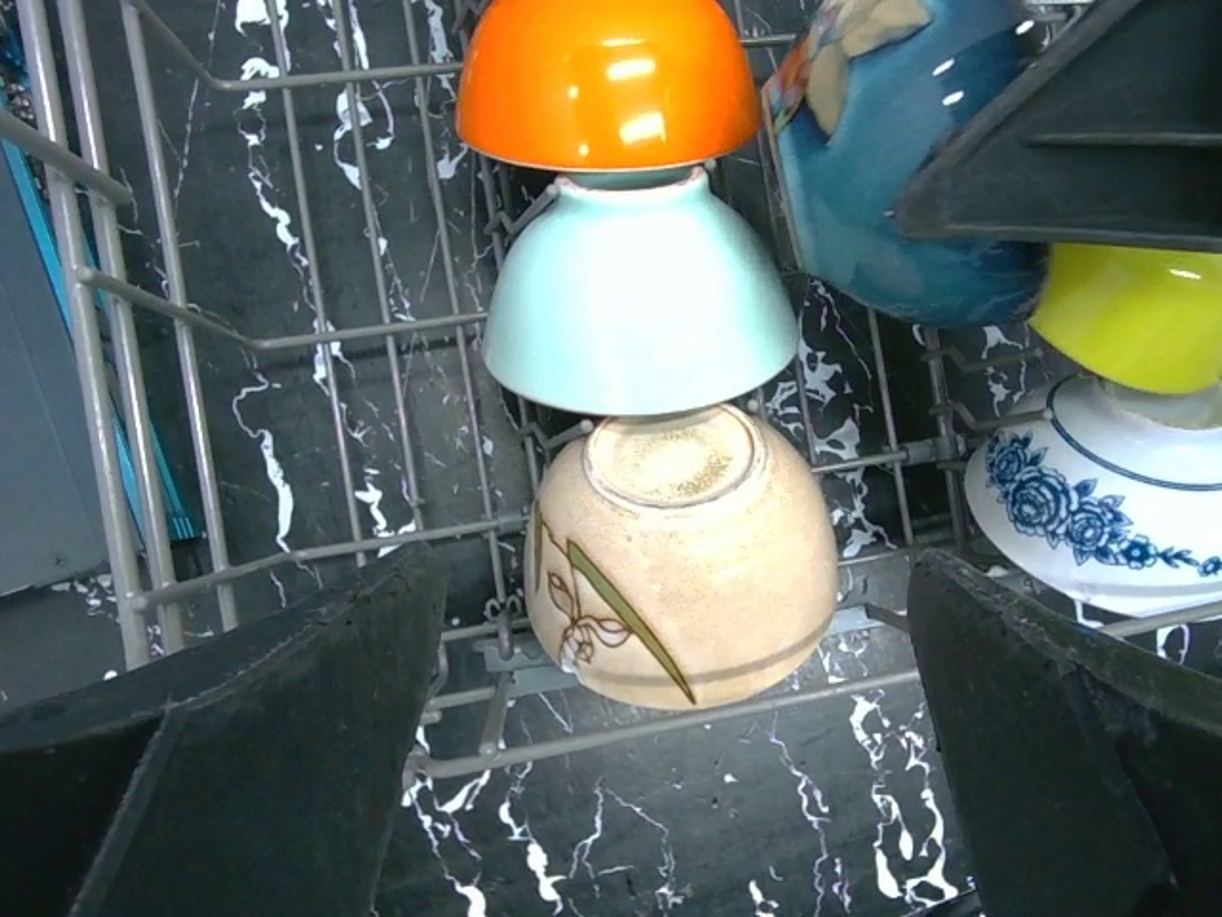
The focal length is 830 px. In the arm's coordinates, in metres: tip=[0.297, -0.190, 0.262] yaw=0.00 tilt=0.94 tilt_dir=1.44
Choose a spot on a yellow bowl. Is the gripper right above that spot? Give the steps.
Yellow bowl: pixel (1154, 314)
Where the gripper would land: (614, 541)
Error right in the image ≈ 0.170 m
Error up in the image ≈ 0.073 m
Image right, in the arm's axes = (cos(yaw), sin(yaw)) = (cos(0.00), sin(0.00)) = (1.000, 0.000)
Image up, in the arm's axes = (-sin(yaw), cos(yaw)) = (0.000, 1.000)
Move = error right · image right + error up · image up = 0.170 · (1.000, 0.000) + 0.073 · (0.000, 1.000) = (0.170, 0.073) m
New position = tip + move = (0.297, -0.190) + (0.170, 0.073) = (0.467, -0.117) m
Length of the move = √(0.170² + 0.073²) = 0.185 m
Lined up (within 0.02 m)? 0.185 ≥ 0.02, so no
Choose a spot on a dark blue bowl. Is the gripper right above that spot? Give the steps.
Dark blue bowl: pixel (928, 56)
Where the gripper would land: (614, 541)
Error right in the image ≈ 0.073 m
Error up in the image ≈ 0.126 m
Image right, in the arm's axes = (cos(yaw), sin(yaw)) = (cos(0.00), sin(0.00)) = (1.000, 0.000)
Image up, in the arm's axes = (-sin(yaw), cos(yaw)) = (0.000, 1.000)
Move = error right · image right + error up · image up = 0.073 · (1.000, 0.000) + 0.126 · (0.000, 1.000) = (0.073, 0.126) m
New position = tip + move = (0.297, -0.190) + (0.073, 0.126) = (0.370, -0.064) m
Length of the move = √(0.073² + 0.126²) = 0.146 m
Lined up (within 0.02 m)? 0.146 ≥ 0.02, so no
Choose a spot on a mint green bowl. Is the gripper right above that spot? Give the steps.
Mint green bowl: pixel (642, 319)
Where the gripper would land: (614, 541)
Error right in the image ≈ 0.009 m
Error up in the image ≈ 0.071 m
Image right, in the arm's axes = (cos(yaw), sin(yaw)) = (cos(0.00), sin(0.00)) = (1.000, 0.000)
Image up, in the arm's axes = (-sin(yaw), cos(yaw)) = (0.000, 1.000)
Move = error right · image right + error up · image up = 0.009 · (1.000, 0.000) + 0.071 · (0.000, 1.000) = (0.009, 0.071) m
New position = tip + move = (0.297, -0.190) + (0.009, 0.071) = (0.306, -0.119) m
Length of the move = √(0.009² + 0.071²) = 0.072 m
Lined up (within 0.02 m)? 0.072 ≥ 0.02, so no
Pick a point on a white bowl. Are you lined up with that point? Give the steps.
White bowl: pixel (1131, 488)
Where the gripper would land: (614, 541)
Error right in the image ≈ 0.174 m
Error up in the image ≈ 0.018 m
Image right, in the arm's axes = (cos(yaw), sin(yaw)) = (cos(0.00), sin(0.00)) = (1.000, 0.000)
Image up, in the arm's axes = (-sin(yaw), cos(yaw)) = (0.000, 1.000)
Move = error right · image right + error up · image up = 0.174 · (1.000, 0.000) + 0.018 · (0.000, 1.000) = (0.174, 0.018) m
New position = tip + move = (0.297, -0.190) + (0.174, 0.018) = (0.471, -0.172) m
Length of the move = √(0.174² + 0.018²) = 0.175 m
Lined up (within 0.02 m)? 0.175 ≥ 0.02, so no
